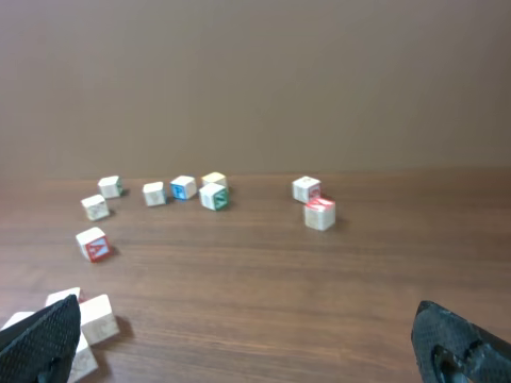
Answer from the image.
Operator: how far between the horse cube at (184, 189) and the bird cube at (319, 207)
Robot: ~239 mm.
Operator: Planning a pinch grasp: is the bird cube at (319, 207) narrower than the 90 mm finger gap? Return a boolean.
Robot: True
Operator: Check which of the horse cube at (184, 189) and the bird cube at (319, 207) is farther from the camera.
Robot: The horse cube.
